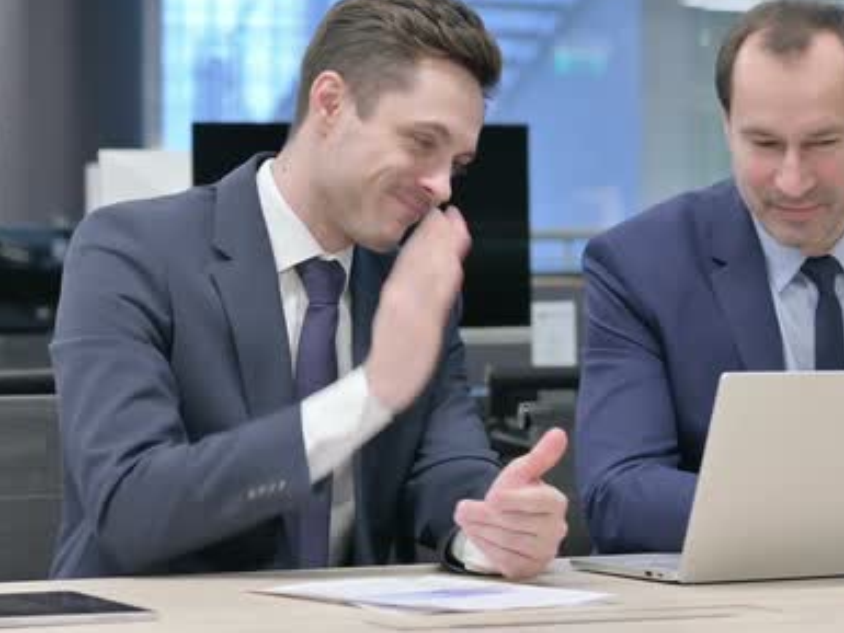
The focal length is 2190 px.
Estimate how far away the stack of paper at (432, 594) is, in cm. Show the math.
Endpoints: (267, 594), (606, 594)
True size ≈ 31.4 cm
Size in pixels = 606 - 267 = 339 px
Distance = focal length · true size / size in pixels = 2190 · 31.4 / 339 = 202.8 cm
